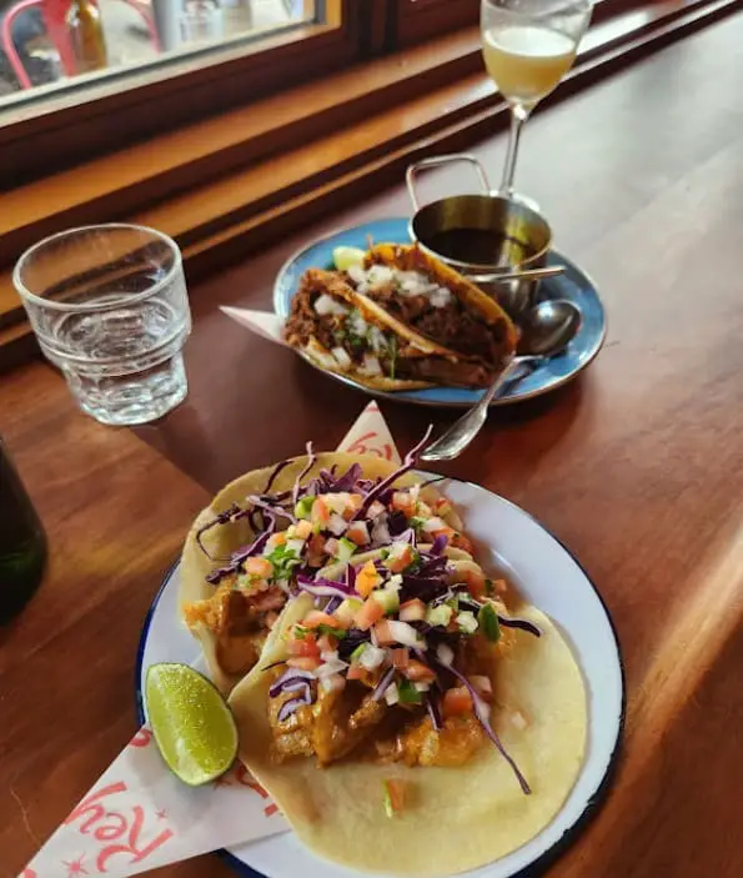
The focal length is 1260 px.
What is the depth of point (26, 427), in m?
0.63
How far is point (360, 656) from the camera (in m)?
0.52
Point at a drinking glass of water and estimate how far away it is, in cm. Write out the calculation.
Position in the image: (110, 316)
Edge pixels: (73, 229), (155, 419)
Size in the image = √((155 − 73)² + (419 − 229)²) = 207 px
Actual size ≈ 10.6 cm
Distance = focal length × actual size / size in the image = 1260 × 10.6 / 207 = 64.5 cm
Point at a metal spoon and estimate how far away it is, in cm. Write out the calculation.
Position in the image: (540, 349)
Edge pixels: (432, 461), (572, 304)
Size in the image = √((572 − 432)² + (461 − 304)²) = 210 px
Actual size ≈ 11.2 cm
Distance = focal length × actual size / size in the image = 1260 × 11.2 / 210 = 67.2 cm
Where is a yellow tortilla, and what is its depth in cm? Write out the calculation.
Position in the image: (246, 535)
Edge pixels: (179, 600), (371, 455)
Size in the image = √((371 − 179)² + (600 − 455)²) = 241 px
Actual size ≈ 10.8 cm
Distance = focal length × actual size / size in the image = 1260 × 10.8 / 241 = 56.5 cm
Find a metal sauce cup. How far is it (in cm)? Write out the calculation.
Position in the image: (482, 235)
Edge pixels: (407, 171), (537, 281)
Size in the image = √((537 − 407)² + (281 − 171)²) = 170 px
Actual size ≈ 9.2 cm
Distance = focal length × actual size / size in the image = 1260 × 9.2 / 170 = 68.2 cm
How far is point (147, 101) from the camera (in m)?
0.78
